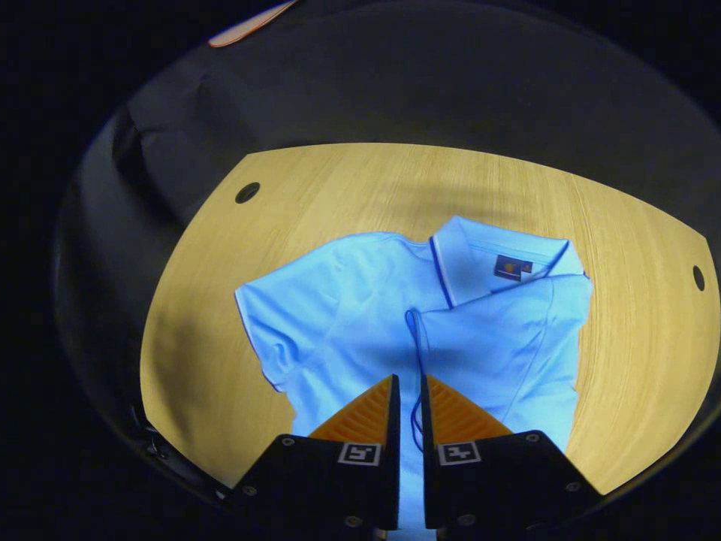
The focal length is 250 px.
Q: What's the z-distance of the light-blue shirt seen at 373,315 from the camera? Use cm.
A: 23.8
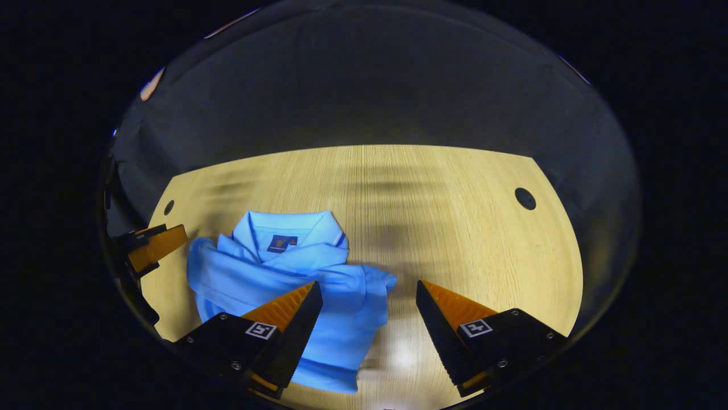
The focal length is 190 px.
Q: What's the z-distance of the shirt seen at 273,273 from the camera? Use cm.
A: 20.5
